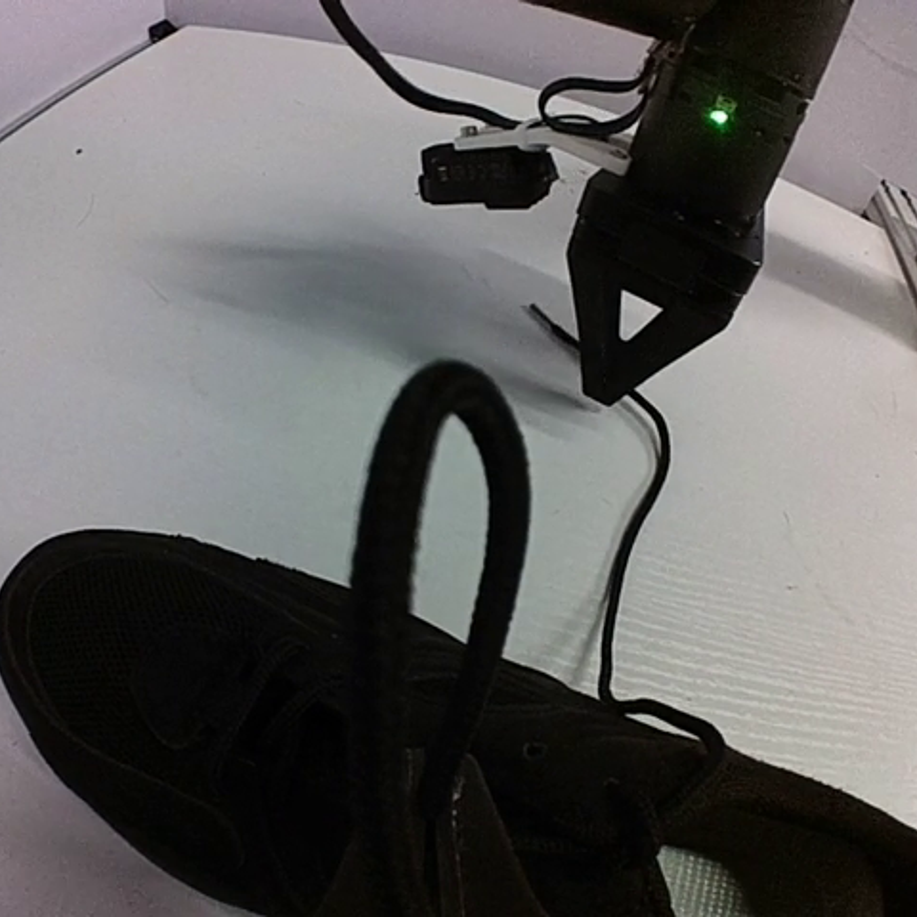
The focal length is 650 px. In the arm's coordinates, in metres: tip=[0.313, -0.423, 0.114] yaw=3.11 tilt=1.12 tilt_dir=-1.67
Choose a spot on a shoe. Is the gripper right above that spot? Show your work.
Shoe: pixel (297, 746)
Spot straight below the gripper: (392, 831)
Offset right in the image: about -0.025 m
Offset up in the image: about 0.010 m
Image right, in the arm's axes = (cos(yaw), sin(yaw)) = (cos(3.11), sin(3.11)) = (-1.000, 0.032)
Image up, in the arm's axes = (-sin(yaw), cos(yaw)) = (-0.032, -1.000)
Move = offset right * image right + offset up * image up = -0.025 * (-1.000, 0.032) + 0.010 * (-0.032, -1.000) = (0.025, -0.011) m
Goal = tip + move = (0.313, -0.423) + (0.025, -0.011) = (0.338, -0.434) m
Distance to move = sqrt(0.025^2 + (-0.011)^2) = 0.027 m
Lined up (within 0.02 m)? 0.027 >= 0.02, so no
